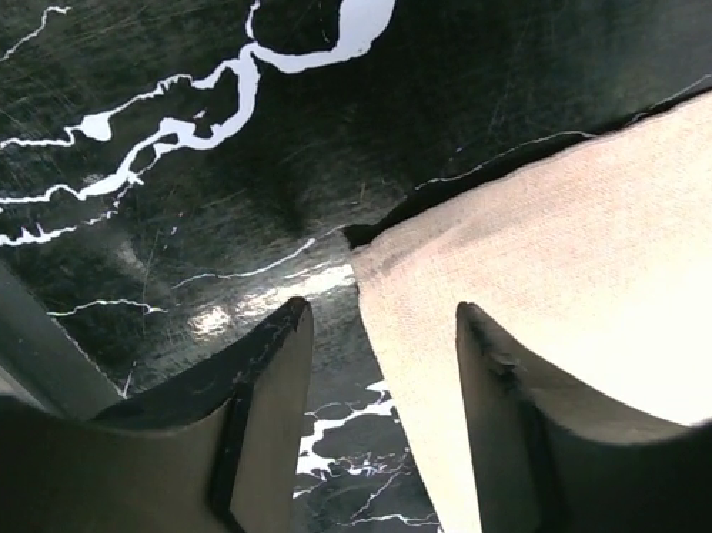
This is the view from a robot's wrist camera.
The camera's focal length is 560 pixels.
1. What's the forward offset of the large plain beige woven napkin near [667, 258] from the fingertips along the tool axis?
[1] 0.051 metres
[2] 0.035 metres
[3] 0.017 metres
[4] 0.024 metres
2
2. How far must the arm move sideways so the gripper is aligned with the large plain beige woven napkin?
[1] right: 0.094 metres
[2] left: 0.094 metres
1
